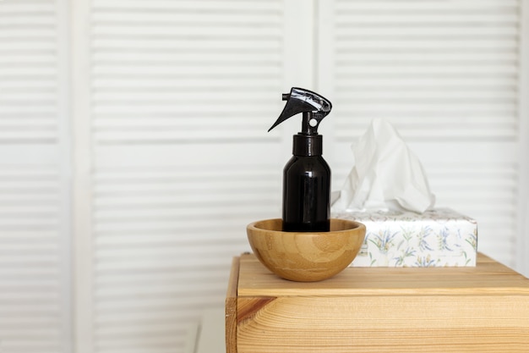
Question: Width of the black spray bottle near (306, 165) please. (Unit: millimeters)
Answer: 50 millimeters

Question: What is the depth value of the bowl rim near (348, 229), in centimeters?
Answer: 96.2 centimeters

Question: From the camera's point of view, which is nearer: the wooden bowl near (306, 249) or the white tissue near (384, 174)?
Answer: The wooden bowl

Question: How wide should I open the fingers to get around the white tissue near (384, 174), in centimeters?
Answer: 13.1 centimeters

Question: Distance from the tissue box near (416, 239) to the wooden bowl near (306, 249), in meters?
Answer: 0.178 meters

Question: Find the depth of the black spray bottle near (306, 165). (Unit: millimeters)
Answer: 960 millimeters

